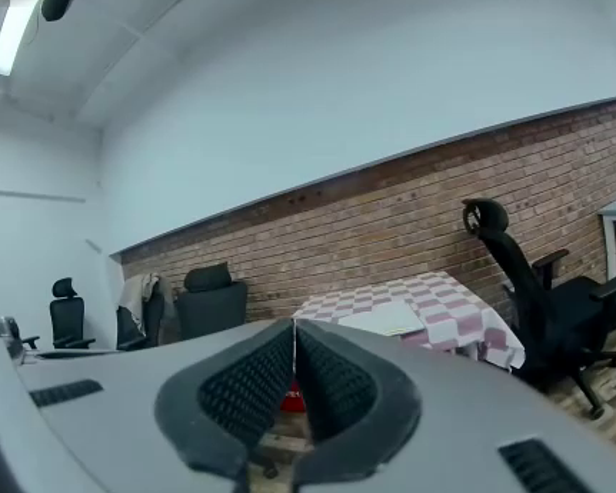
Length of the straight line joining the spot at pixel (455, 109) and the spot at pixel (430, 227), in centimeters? ~67.1 cm
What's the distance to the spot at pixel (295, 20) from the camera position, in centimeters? ~107.0 cm
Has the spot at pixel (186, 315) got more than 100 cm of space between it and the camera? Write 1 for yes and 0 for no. 1
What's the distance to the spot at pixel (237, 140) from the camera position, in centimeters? ~130.5 cm
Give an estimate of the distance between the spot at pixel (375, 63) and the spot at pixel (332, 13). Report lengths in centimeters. ~57.9 cm
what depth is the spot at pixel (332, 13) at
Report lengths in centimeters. ~98.9 cm
